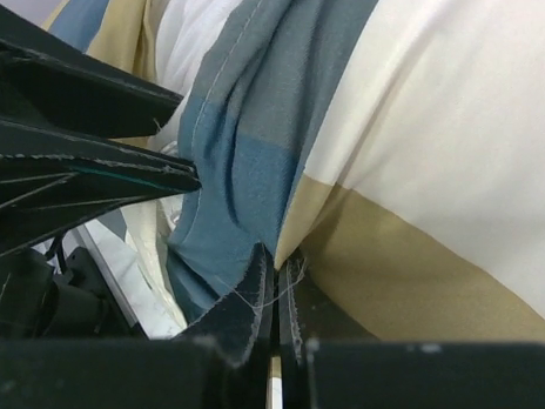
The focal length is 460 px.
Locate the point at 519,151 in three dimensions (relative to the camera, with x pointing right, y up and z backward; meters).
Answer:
(0.068, 0.015, -0.124)

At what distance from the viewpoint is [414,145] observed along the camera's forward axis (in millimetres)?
127

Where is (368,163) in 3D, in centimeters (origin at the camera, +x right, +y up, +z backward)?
(2.7, 1.1, -12.8)

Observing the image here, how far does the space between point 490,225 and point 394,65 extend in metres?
0.053

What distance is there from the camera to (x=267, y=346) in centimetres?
7.3

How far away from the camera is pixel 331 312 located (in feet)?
0.299

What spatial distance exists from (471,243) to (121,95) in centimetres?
11.9

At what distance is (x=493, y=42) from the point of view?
12.5 centimetres

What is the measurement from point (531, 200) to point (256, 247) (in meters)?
0.079

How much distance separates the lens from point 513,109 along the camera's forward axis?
124mm

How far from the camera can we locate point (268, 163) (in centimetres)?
12.7

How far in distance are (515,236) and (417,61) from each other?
2.24 inches

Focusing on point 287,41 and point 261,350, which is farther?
point 287,41

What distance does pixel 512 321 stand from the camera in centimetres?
13.3

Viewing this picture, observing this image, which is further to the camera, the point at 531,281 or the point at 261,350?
the point at 531,281

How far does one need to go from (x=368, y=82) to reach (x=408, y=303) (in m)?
0.066

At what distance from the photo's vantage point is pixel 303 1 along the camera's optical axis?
134 millimetres

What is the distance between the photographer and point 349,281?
137 mm

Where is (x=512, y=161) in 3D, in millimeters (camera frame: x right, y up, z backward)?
(66, 12, -124)

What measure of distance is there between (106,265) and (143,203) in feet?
1.265
